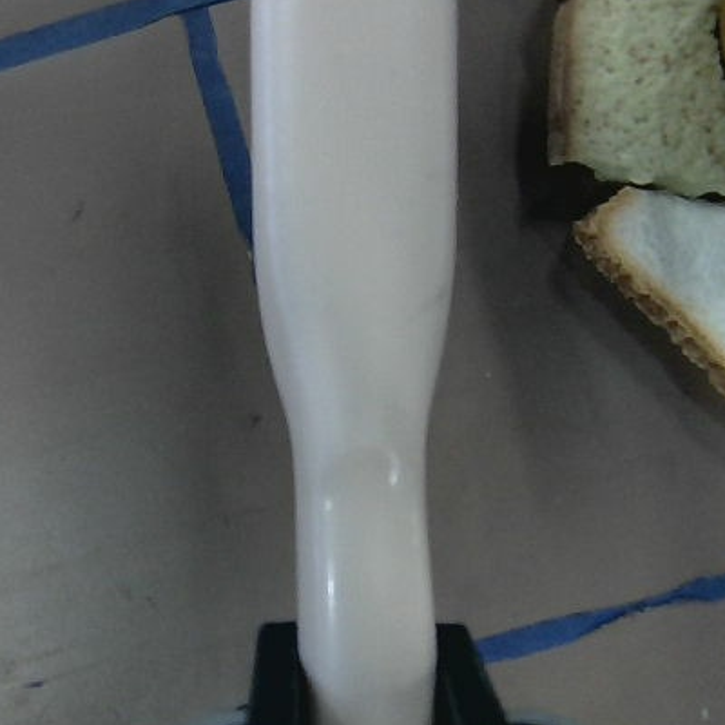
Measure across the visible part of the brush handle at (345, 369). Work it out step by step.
True span ≈ 2.8 cm
Opposite edges: (274, 369), (435, 369)
Span in pixels = 435 − 274 = 161 px
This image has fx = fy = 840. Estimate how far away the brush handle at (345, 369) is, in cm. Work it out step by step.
Depth = focal length × true span / span in pixels = 840 × 2.8 / 161 = 14.6 cm
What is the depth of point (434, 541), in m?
0.289
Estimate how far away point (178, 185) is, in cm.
28.5
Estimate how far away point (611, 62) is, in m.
0.263
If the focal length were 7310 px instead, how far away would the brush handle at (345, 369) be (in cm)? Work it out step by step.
Depth = focal length × true span / span in pixels = 7310 × 2.8 / 161 = 127.1 cm
